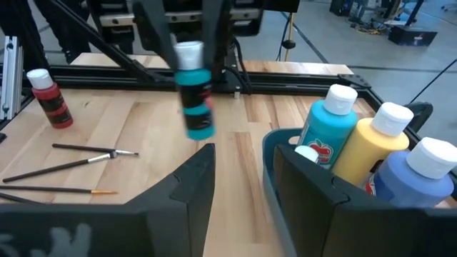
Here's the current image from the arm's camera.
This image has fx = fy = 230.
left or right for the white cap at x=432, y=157 right
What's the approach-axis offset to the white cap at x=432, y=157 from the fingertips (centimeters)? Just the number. 6
